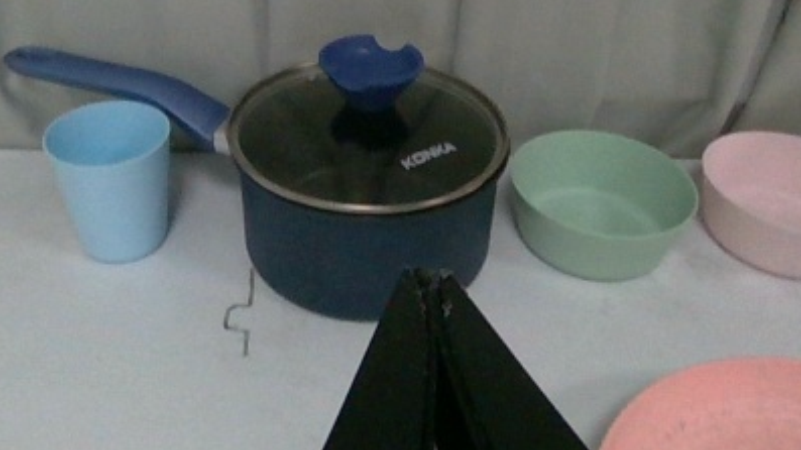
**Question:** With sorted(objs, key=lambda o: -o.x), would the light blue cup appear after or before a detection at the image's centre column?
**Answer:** after

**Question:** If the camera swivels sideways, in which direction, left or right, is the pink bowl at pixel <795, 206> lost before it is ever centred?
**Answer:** left

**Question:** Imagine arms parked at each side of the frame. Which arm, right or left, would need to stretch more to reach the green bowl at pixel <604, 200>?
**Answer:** left

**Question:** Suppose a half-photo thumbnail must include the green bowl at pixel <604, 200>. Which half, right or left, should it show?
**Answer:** right

